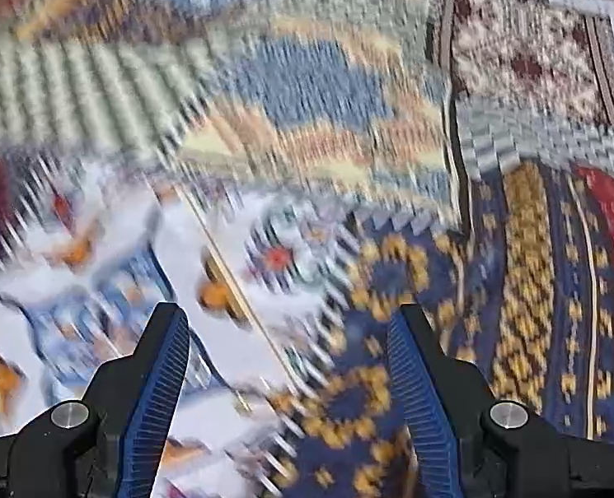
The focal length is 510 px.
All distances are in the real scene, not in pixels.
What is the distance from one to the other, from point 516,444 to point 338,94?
31.5 cm

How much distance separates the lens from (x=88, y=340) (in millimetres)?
247

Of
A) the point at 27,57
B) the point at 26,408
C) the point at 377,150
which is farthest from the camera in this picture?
the point at 27,57

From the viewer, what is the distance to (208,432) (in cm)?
22.5

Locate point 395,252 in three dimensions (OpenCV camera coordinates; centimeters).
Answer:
(4.4, 0.2, 25.4)

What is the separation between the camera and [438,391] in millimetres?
88

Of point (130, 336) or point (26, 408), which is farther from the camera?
point (130, 336)

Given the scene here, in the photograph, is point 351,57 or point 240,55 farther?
point 351,57

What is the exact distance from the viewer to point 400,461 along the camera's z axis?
0.583 feet

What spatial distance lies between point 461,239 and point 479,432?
0.613 feet

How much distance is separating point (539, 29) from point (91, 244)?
523 millimetres

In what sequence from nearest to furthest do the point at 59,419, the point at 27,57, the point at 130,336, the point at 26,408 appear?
the point at 59,419
the point at 26,408
the point at 130,336
the point at 27,57

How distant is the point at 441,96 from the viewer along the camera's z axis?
418 millimetres

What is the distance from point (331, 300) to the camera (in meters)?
0.249

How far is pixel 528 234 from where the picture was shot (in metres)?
0.237

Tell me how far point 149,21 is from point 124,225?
345mm

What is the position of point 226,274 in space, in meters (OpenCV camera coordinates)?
(-0.041, 0.013, 0.257)

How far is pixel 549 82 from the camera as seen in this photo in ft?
1.523

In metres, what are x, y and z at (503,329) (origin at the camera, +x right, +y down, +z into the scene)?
(0.083, 0.036, 0.204)

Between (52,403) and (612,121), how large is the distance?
1.688 feet

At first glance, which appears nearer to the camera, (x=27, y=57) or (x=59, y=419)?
(x=59, y=419)

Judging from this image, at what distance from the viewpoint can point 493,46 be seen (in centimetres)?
49.8

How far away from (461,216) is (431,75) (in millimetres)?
209
